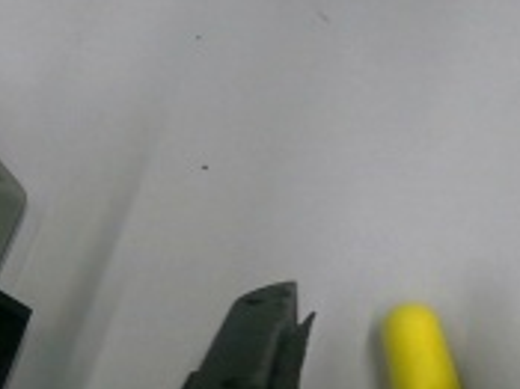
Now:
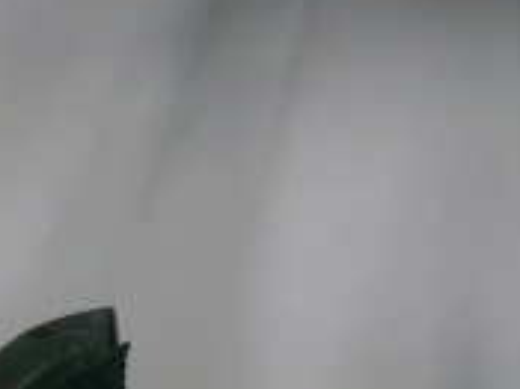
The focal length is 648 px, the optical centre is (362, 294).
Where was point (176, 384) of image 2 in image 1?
[374, 233]
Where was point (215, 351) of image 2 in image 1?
[423, 195]
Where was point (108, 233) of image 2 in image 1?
[274, 33]
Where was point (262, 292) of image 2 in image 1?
[482, 124]
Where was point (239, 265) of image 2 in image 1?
[448, 88]
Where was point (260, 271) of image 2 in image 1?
[476, 98]
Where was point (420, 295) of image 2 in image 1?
out of view
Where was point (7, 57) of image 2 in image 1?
out of view
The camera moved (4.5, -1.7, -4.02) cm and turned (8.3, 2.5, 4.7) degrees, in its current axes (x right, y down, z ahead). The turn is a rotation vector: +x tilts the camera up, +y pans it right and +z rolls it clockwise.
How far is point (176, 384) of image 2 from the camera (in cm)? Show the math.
In image 1: (374, 233)
Lens distortion: small
Without the rotation = (374, 233) rotated by (-8.3, -2.5, -4.7) degrees = (345, 327)
Parallax in x = 345 - 176 = 169 px
Pixels from centre = 345 - 362 = -17 px
Depth = (focal length × move right - pixels from centre × move ahead) / parallax = (648 × 4.5 - (-17) × (-4.02)) / 169 = (2916 - 68.34) / 169 = 2847.66 / 169 = 16.9 cm
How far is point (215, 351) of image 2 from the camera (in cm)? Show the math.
In image 1: (423, 195)
Lens distortion: small
Without the rotation = (423, 195) rotated by (-8.3, -2.5, -4.7) degrees = (390, 286)
Parallax in x = 390 - 215 = 175 px
Pixels from centre = 390 - 362 = 28 px
Depth = (focal length × move right - pixels from centre × move ahead) / parallax = (648 × 4.5 - 28 × (-4.02)) / 175 = (2916 - (-112.56)) / 175 = 3028.56 / 175 = 17.3 cm
